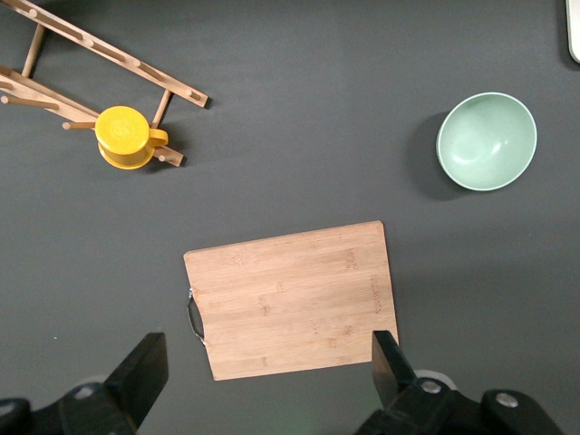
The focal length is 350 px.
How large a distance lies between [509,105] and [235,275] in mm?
481

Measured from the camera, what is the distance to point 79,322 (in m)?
0.630

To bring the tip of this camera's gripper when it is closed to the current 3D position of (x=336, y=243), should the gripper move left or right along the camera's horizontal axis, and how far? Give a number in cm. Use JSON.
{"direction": "right", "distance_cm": 8.1}

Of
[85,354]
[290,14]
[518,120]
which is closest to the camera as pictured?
[518,120]

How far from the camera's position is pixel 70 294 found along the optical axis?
62.1cm

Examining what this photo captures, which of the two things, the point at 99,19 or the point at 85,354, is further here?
the point at 85,354

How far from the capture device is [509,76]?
0.520 m

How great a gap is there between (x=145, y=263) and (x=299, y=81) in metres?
0.396

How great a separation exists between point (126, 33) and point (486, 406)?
640mm

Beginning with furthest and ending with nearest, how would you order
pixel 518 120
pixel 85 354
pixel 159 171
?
pixel 85 354, pixel 159 171, pixel 518 120

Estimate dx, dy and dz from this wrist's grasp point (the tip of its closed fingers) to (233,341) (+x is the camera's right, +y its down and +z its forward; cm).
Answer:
(-9.3, 14.6, 44.5)

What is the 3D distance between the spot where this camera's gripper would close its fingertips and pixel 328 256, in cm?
41.1

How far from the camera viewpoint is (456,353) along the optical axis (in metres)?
0.601

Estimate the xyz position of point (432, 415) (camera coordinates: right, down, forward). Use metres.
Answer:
(0.037, 0.051, 0.092)

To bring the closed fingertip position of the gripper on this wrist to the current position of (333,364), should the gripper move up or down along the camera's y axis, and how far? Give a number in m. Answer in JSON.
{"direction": "down", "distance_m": 0.186}

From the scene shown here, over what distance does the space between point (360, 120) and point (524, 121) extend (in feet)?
0.743

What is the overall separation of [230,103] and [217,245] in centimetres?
23.0

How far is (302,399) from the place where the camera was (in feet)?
2.071

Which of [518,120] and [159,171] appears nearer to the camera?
[518,120]

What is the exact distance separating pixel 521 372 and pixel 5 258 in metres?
0.923

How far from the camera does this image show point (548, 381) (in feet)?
1.970

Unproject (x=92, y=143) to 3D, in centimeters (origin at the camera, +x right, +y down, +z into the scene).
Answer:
(-32.8, -12.8, 57.2)

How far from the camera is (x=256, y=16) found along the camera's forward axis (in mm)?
525

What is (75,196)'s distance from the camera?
1.932 feet

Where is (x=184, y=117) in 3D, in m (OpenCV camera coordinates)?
(-0.172, -0.165, 0.556)

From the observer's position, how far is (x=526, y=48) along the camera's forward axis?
51.2cm

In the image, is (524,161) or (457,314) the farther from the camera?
(457,314)
